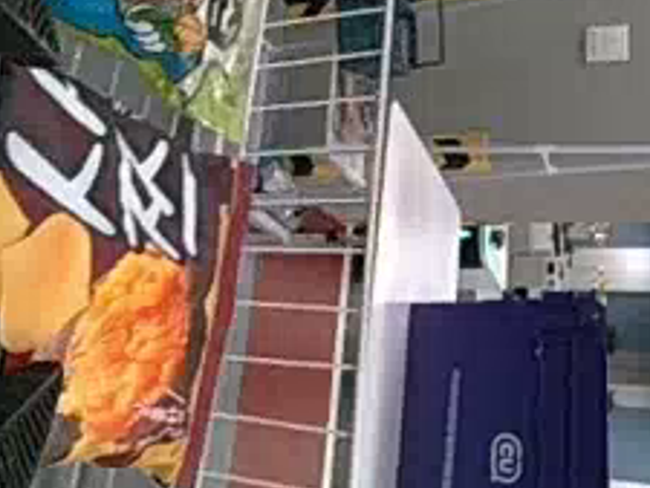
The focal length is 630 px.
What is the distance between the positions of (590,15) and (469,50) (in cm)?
39.2

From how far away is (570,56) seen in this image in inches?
78.91

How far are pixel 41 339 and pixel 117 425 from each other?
0.053 m

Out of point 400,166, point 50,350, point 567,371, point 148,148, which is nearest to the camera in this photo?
point 50,350

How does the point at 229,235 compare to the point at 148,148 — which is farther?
the point at 229,235

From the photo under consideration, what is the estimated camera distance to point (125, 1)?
0.224 m

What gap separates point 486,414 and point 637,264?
11.167 m

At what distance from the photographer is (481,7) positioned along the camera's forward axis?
2.163 m

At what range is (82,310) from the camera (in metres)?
0.192

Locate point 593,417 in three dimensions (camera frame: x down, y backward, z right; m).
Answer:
(0.262, -0.975, 0.406)

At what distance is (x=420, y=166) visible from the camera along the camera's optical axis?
1.267 metres

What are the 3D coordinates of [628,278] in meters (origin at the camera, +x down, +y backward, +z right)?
(0.587, -11.000, 5.217)

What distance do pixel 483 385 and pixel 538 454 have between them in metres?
0.132

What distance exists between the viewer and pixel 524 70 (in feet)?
6.742

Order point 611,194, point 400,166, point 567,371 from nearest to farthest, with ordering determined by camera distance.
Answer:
1. point 567,371
2. point 400,166
3. point 611,194

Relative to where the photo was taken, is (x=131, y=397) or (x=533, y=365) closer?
(x=131, y=397)

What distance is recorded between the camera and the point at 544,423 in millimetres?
1003

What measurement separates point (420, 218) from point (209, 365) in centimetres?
101.1

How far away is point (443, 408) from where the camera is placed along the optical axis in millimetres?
1081

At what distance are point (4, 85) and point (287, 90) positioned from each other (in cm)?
205.6

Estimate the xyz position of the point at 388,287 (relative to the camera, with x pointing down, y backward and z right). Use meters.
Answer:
(0.073, -1.080, 0.107)

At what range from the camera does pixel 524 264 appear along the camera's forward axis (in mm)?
8843

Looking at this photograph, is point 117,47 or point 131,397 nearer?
point 131,397
